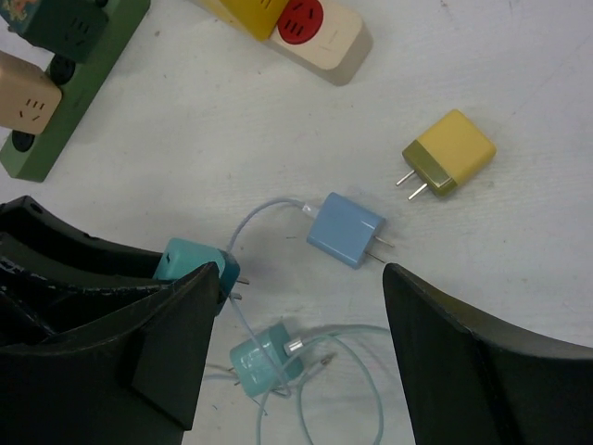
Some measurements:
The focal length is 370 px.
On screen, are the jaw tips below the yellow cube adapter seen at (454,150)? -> Yes.
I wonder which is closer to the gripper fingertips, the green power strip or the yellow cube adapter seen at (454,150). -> The answer is the yellow cube adapter.
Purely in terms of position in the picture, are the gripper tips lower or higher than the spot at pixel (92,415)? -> The gripper tips are higher in the picture.
